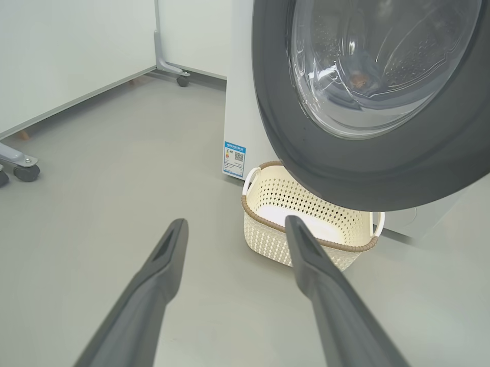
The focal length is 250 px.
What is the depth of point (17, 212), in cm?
61.4
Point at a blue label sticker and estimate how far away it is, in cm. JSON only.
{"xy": [234, 151], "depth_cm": 68.9}
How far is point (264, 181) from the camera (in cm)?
63.6
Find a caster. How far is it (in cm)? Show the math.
Pixel: (25, 174)
Endpoints: (14, 174), (39, 172)
Span in the image = √((39 − 14)² + (174 − 172)²) = 25 px
True span ≈ 6.7 cm
Depth = focal length × true span ÷ span in the image = 250 × 6.7 ÷ 25 = 67.0 cm
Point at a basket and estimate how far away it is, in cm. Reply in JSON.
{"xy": [277, 198], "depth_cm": 66.8}
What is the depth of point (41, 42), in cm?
75.4
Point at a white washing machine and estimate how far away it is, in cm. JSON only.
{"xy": [372, 74], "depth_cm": 47.3}
